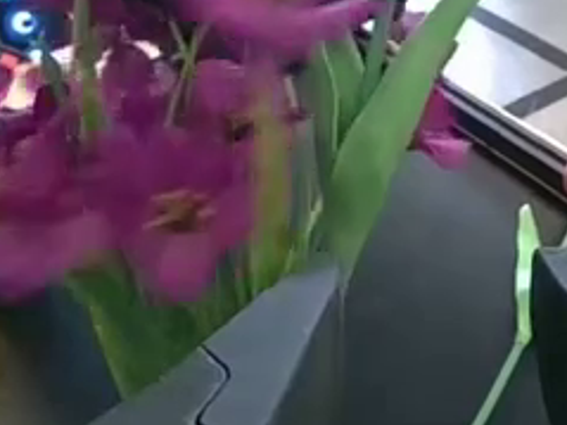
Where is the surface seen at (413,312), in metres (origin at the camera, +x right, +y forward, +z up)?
(0.081, 0.472, -0.061)

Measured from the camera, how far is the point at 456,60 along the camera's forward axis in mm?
2138

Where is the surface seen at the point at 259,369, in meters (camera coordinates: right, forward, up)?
(-0.002, 0.071, -0.014)

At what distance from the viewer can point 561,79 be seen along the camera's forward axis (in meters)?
1.997

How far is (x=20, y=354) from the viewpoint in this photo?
0.506 meters

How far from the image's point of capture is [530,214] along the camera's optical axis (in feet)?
1.674

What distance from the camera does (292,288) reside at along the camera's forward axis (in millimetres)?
90

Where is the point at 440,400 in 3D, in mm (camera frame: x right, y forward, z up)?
(87, 424, -102)

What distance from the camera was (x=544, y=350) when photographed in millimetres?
97

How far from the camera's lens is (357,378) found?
445 millimetres

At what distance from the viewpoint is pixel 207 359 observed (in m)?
0.073

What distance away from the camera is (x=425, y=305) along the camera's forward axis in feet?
1.557
